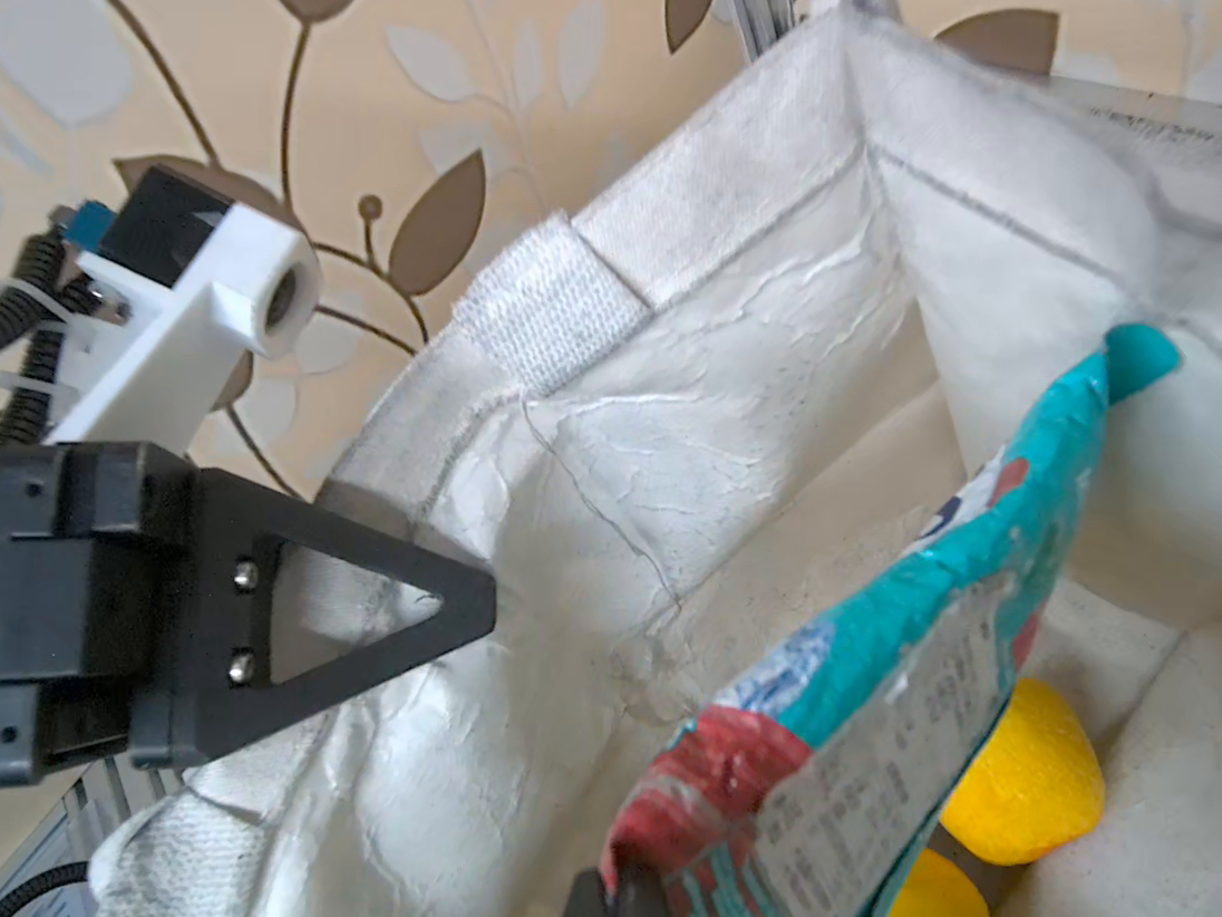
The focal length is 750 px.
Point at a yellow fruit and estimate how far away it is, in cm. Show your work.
Position in the image: (1026, 803)
Edges: (991, 863), (1077, 720)
Apparent size = sqrt((1077 - 991)**2 + (863 - 720)**2) = 167 px
Real size ~ 6.2 cm
Depth = focal length * real size / apparent size = 750 * 6.2 / 167 = 27.8 cm
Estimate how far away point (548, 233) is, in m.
0.166
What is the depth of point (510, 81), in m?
0.544
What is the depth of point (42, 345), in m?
0.203
